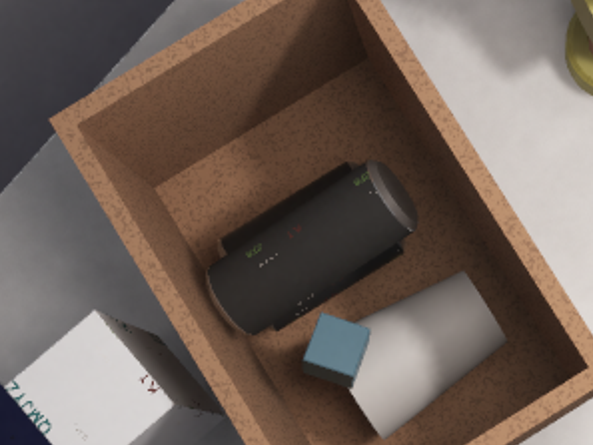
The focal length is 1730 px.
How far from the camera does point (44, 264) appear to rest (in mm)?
1247

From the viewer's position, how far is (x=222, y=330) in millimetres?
1110

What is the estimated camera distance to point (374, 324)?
44.99 inches

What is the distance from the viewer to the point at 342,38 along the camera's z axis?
116.1 centimetres

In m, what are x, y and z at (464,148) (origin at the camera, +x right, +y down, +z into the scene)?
(0.096, -0.043, 0.999)

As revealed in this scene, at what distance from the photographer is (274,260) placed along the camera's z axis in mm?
1087

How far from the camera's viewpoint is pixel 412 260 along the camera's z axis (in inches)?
47.72

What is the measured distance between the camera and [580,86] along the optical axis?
47.78 inches

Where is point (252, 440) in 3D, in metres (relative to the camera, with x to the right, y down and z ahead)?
(-0.025, 0.123, 0.990)

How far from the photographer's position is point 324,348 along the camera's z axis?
43.20 inches

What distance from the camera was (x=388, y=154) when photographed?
122.5 cm
